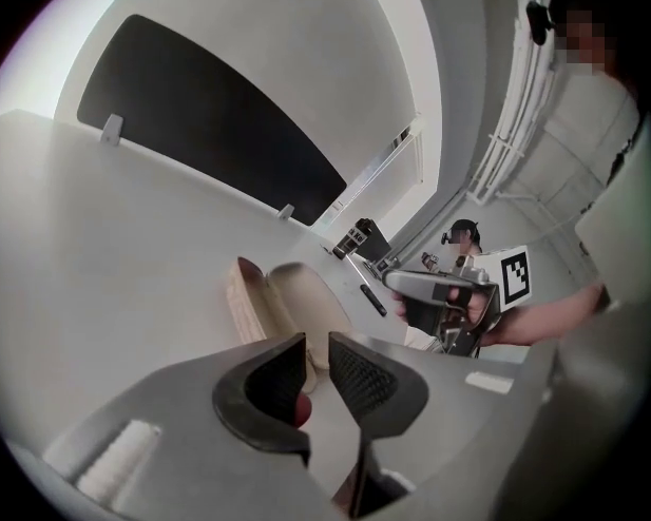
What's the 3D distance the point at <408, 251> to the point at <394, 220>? 1.07m
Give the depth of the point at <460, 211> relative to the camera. 2.34m
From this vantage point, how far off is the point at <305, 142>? 0.38m
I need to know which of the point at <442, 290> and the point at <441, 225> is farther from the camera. the point at <441, 225>
